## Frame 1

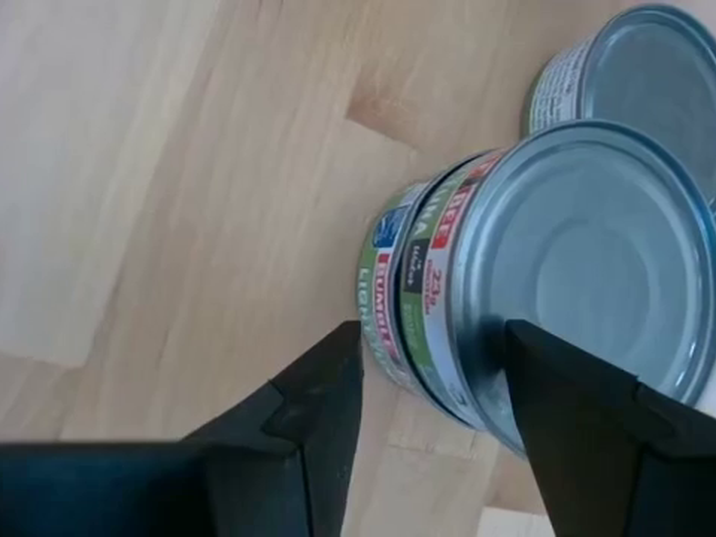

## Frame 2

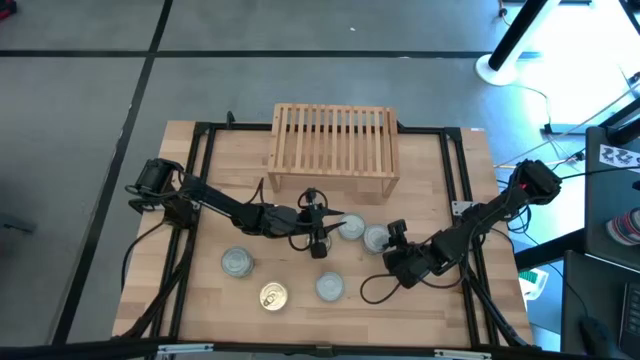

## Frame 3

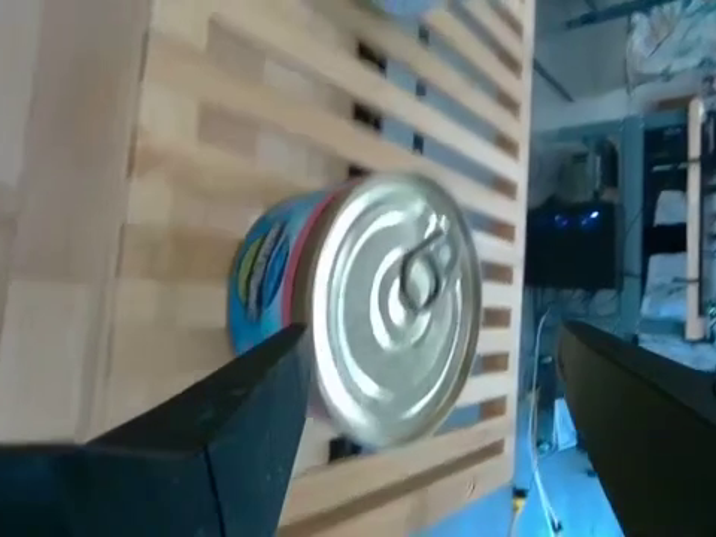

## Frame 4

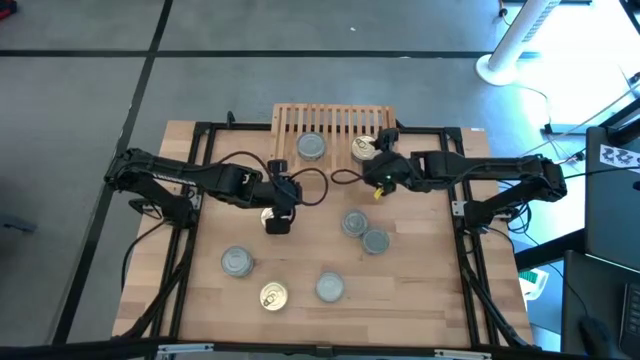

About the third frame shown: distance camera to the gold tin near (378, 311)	14.5 centimeters.
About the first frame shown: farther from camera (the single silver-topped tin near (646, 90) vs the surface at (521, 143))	The single silver-topped tin near (646, 90).
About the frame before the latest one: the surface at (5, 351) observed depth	25.2 centimeters.
